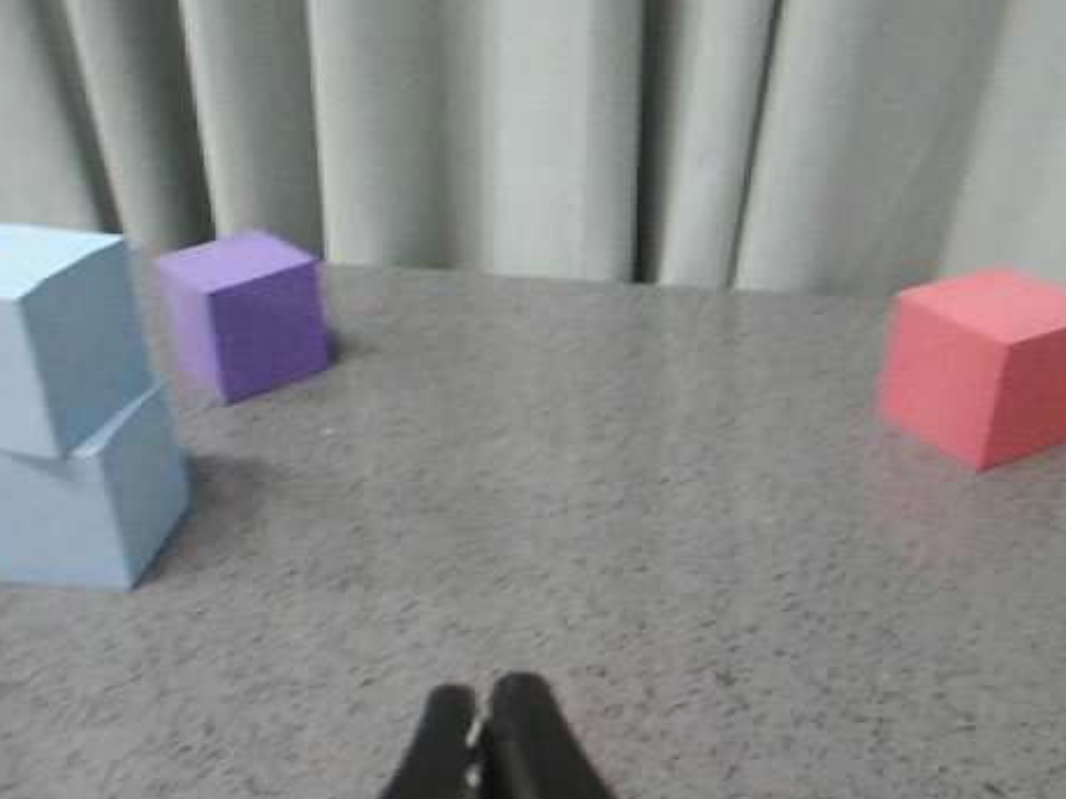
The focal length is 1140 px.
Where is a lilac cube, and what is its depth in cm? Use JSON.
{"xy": [244, 306], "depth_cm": 54.7}
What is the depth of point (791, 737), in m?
0.36
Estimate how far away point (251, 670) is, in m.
0.40
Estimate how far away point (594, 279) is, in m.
0.68
